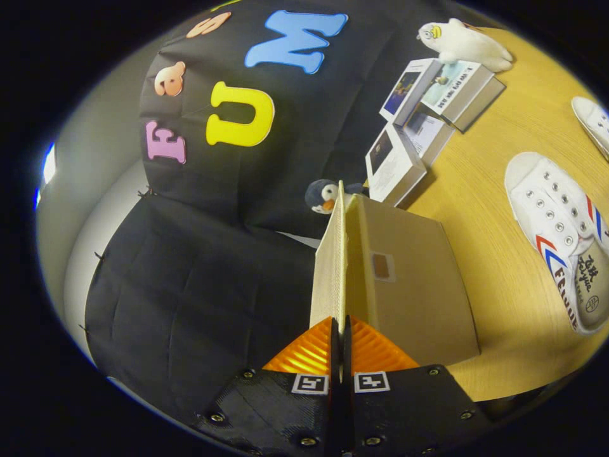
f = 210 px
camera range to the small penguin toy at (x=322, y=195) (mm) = 525
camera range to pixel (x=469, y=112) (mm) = 223
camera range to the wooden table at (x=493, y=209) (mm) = 202
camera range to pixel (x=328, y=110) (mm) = 661
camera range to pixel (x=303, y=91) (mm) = 612
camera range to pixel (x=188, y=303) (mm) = 788
